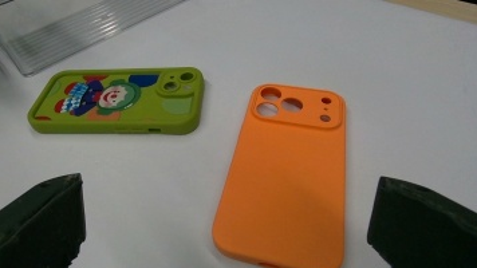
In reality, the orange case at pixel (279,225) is 7.3 centimetres wide.
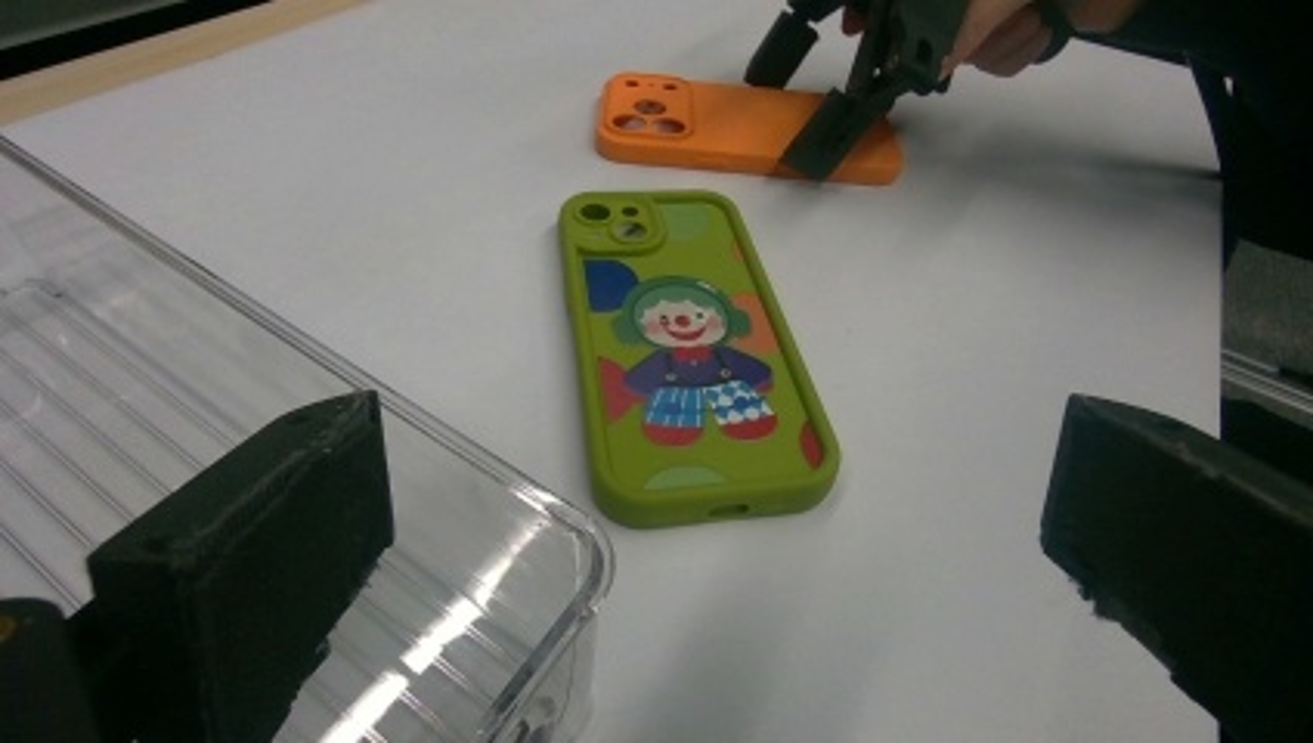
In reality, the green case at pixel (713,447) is 7.5 centimetres wide.
